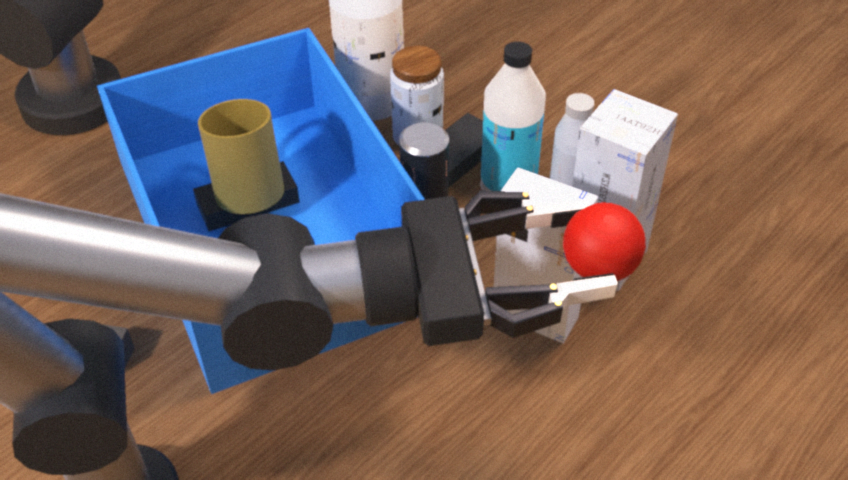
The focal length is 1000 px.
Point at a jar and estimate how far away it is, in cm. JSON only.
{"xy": [416, 88], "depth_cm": 117.2}
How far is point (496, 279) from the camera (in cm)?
102.9
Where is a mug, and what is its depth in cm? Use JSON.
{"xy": [243, 156], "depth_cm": 107.4}
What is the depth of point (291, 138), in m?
1.266
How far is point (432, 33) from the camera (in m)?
1.421
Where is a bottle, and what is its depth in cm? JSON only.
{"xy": [512, 119], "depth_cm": 109.0}
